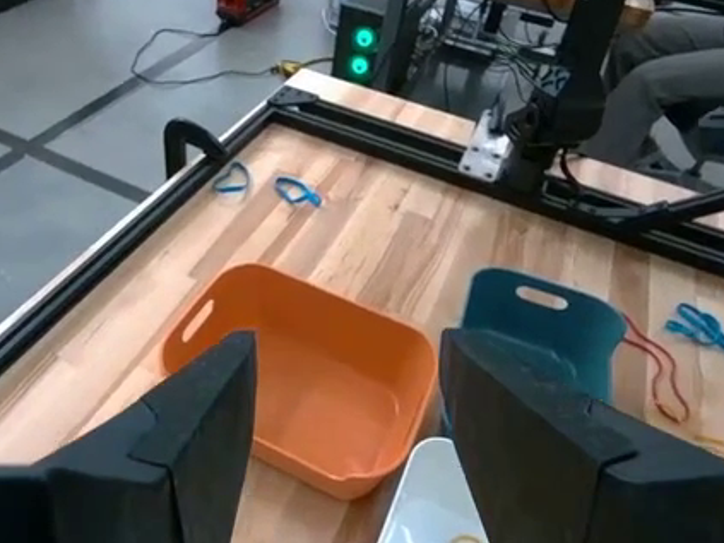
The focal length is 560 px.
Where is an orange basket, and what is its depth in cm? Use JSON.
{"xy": [302, 374], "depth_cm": 52.1}
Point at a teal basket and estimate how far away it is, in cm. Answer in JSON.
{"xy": [541, 333], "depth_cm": 56.8}
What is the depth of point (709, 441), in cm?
51.0
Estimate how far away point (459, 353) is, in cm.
9.5
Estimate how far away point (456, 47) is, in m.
2.58
